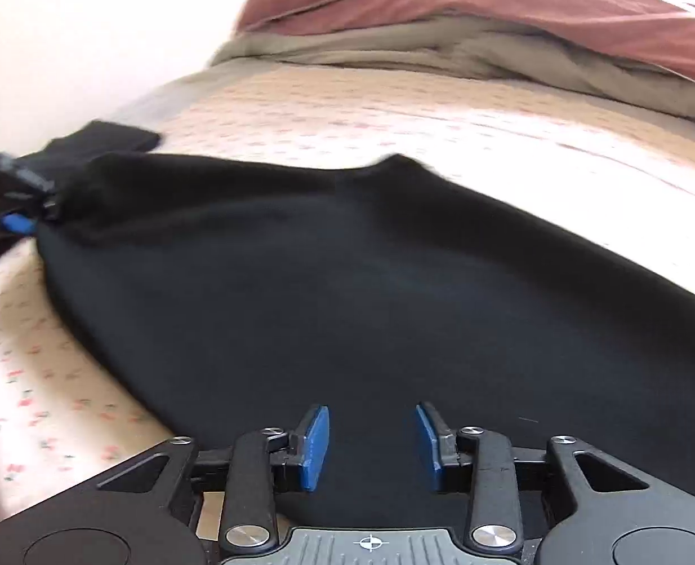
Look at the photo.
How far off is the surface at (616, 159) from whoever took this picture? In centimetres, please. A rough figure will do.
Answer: The depth is 30 centimetres.
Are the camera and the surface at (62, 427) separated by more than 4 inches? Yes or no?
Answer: yes
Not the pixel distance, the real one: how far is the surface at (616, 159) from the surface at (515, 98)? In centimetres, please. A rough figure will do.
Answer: ~16 centimetres
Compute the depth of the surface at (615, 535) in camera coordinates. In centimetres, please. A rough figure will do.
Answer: About 5 centimetres from the camera.
